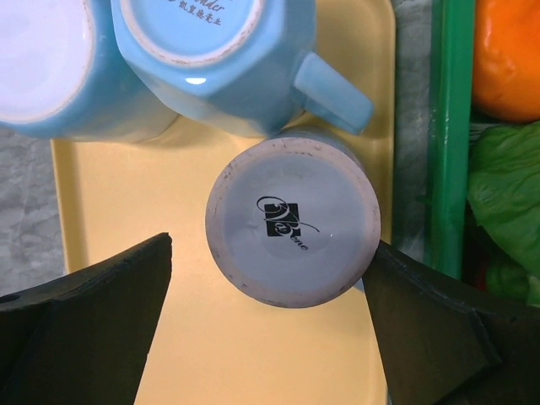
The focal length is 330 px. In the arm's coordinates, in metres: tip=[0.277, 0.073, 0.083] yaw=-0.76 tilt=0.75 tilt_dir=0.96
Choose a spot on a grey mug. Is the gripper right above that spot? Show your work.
Grey mug: pixel (291, 224)
Where the gripper would land: (264, 242)
Offset right in the image: about 0.014 m
Offset up in the image: about 0.013 m
Image right, in the arm's axes = (cos(yaw), sin(yaw)) = (cos(-0.76), sin(-0.76)) = (0.725, -0.689)
Image up, in the arm's axes = (-sin(yaw), cos(yaw)) = (0.689, 0.725)
Move = offset right * image right + offset up * image up = 0.014 * (0.725, -0.689) + 0.013 * (0.689, 0.725) = (0.019, 0.000) m
New position = tip + move = (0.277, 0.073) + (0.019, 0.000) = (0.296, 0.073) m
Length of the move = sqrt(0.019^2 + 0.000^2) = 0.019 m
Lined up (within 0.02 m)? 0.019 < 0.02, so yes
